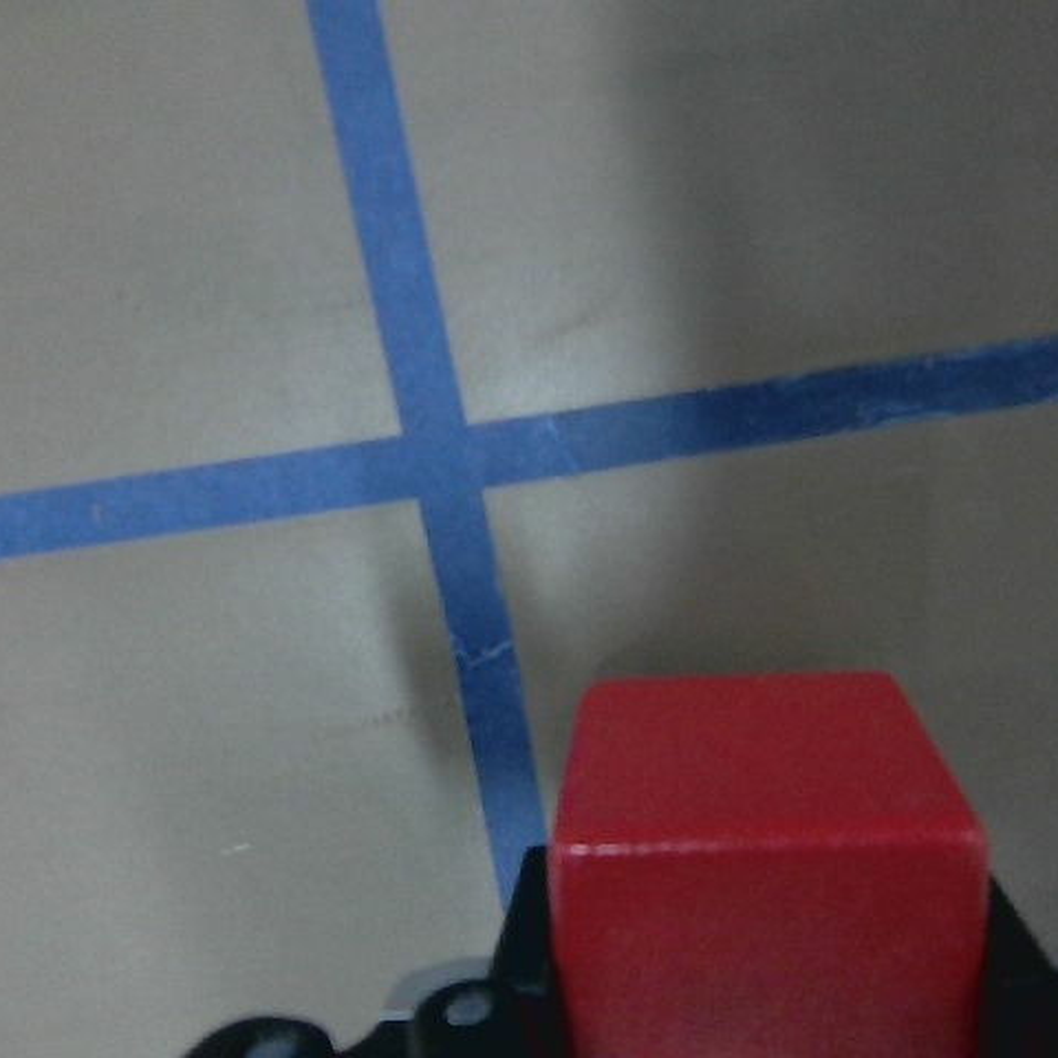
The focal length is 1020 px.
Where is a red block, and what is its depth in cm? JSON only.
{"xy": [772, 882], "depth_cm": 11.7}
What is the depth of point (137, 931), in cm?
17.6
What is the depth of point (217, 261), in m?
0.15
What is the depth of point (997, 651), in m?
0.17
